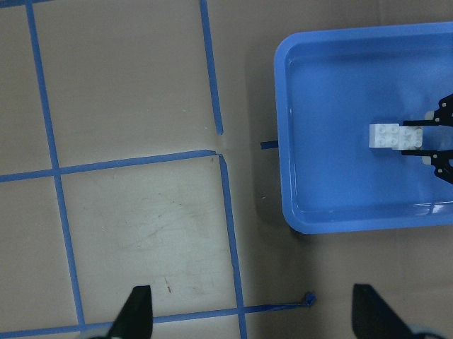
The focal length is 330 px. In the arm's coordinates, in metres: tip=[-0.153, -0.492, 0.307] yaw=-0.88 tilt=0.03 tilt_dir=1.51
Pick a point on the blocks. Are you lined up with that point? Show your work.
Blocks: at (393, 135)
Going straight down, the gripper lands at: (241, 191)
Offset right in the image ~ 0.204 m
Offset up in the image ~ 0.079 m
Image right, in the arm's axes = (cos(yaw), sin(yaw)) = (cos(-0.88), sin(-0.88)) = (0.637, -0.771)
Image up, in the arm's axes = (-sin(yaw), cos(yaw)) = (0.771, 0.637)
Move = offset right * image right + offset up * image up = 0.204 * (0.637, -0.771) + 0.079 * (0.771, 0.637) = (0.191, -0.107) m
Goal = tip + move = (-0.153, -0.492) + (0.191, -0.107) = (0.038, -0.599) m
Length of the move = sqrt(0.191**2 + (-0.107)**2) = 0.219 m
Lined up (within 0.02 m)? 0.219 >= 0.02, so no
